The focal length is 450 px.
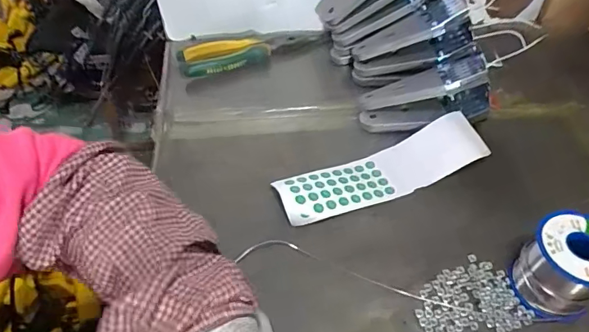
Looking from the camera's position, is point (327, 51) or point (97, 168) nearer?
point (97, 168)

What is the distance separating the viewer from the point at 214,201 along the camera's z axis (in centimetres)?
46.3

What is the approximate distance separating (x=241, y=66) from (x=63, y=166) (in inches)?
12.15

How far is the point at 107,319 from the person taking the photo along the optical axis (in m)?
0.242

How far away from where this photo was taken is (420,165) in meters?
0.453

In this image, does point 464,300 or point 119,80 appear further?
point 119,80

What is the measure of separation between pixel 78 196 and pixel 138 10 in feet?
1.309

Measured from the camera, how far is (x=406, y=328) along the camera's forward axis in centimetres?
35.2

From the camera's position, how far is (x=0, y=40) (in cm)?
173.5

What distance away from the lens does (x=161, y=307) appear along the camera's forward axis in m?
0.247

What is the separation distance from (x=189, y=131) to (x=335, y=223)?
0.190 metres

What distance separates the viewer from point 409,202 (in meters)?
0.431

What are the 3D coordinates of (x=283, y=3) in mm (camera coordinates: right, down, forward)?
(-14, -212, 595)

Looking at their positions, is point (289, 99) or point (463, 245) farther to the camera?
point (289, 99)

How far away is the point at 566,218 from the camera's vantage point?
34.6 centimetres

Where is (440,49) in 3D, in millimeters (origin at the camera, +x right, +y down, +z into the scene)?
(171, -135, 520)

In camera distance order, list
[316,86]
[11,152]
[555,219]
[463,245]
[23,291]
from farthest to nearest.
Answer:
[23,291] > [316,86] > [463,245] > [555,219] > [11,152]

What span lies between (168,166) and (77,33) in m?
0.785

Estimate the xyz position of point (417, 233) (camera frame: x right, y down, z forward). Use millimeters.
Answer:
(113, 62, 409)

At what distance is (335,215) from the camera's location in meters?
0.415

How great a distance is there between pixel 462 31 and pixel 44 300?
0.820 m

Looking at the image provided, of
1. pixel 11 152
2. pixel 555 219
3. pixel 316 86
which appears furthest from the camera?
pixel 316 86

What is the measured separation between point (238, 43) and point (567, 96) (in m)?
0.427
